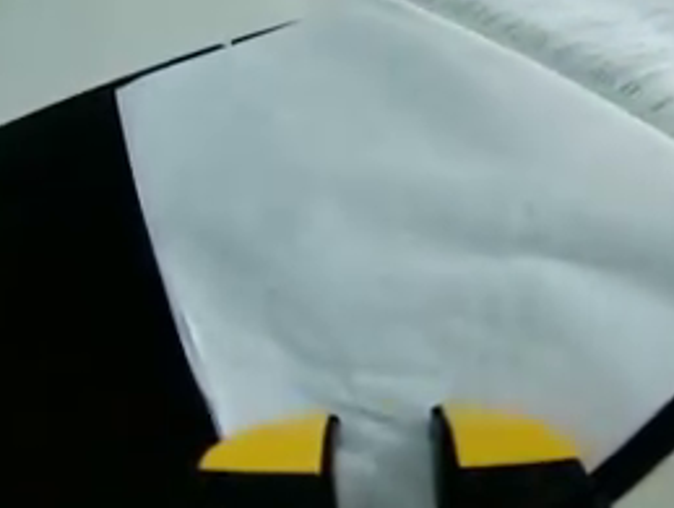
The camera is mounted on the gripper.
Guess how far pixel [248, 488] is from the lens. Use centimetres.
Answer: 8.6 centimetres
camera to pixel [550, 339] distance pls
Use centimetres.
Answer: 13.5 centimetres
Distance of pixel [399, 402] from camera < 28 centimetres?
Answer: Yes
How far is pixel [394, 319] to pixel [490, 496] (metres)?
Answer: 0.074 metres
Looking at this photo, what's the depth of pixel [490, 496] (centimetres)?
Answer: 8.0 centimetres
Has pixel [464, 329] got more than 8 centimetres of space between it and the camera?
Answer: Yes
